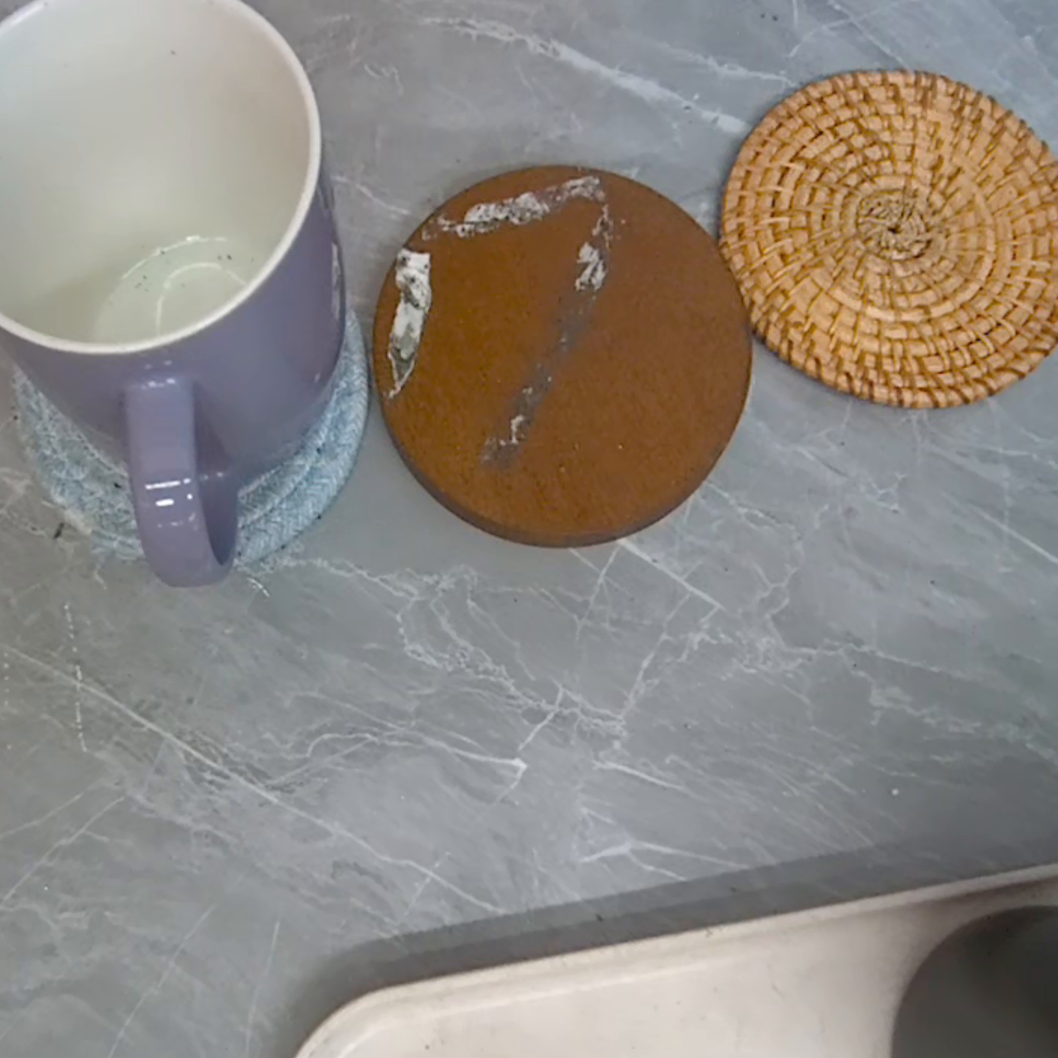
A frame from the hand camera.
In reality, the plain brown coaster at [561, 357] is eleven centimetres wide.
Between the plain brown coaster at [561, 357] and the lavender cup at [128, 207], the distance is thirteen centimetres.
